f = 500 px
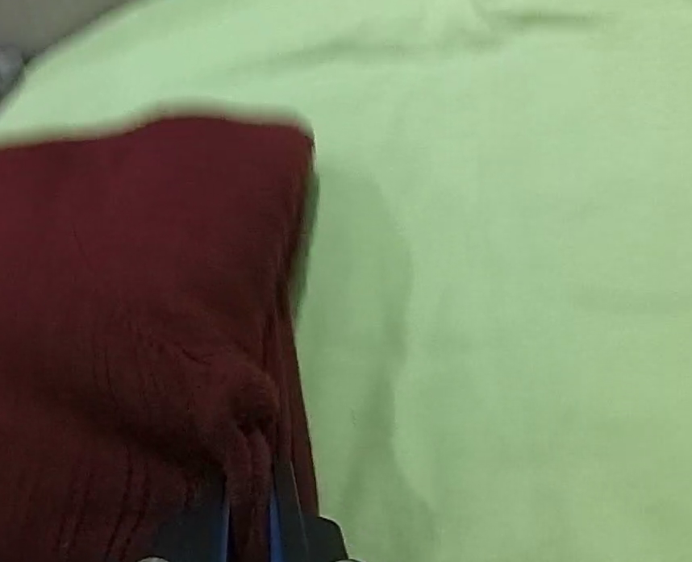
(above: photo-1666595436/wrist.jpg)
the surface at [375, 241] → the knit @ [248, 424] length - 11 cm
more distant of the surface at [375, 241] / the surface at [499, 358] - the surface at [375, 241]
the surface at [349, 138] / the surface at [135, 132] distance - 11 cm
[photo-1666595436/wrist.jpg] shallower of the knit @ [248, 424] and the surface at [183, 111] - the knit @ [248, 424]
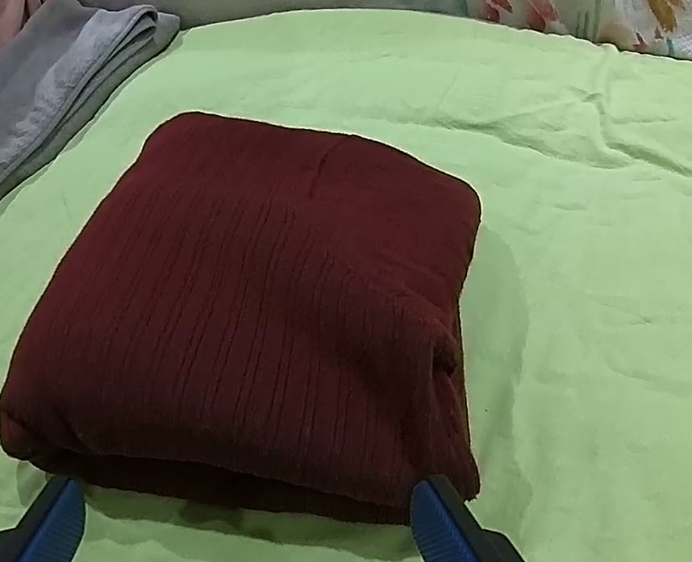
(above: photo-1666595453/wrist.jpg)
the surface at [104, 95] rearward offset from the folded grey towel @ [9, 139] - 8 cm
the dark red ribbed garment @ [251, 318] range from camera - 21 cm
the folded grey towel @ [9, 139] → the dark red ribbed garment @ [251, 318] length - 46 cm
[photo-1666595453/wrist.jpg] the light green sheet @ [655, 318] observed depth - 26 cm
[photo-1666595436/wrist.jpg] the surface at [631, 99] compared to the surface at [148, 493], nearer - the surface at [148, 493]
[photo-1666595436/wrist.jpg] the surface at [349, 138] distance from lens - 26 cm
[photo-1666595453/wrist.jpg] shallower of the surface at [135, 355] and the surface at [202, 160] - the surface at [135, 355]
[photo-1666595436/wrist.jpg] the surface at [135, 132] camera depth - 23 cm
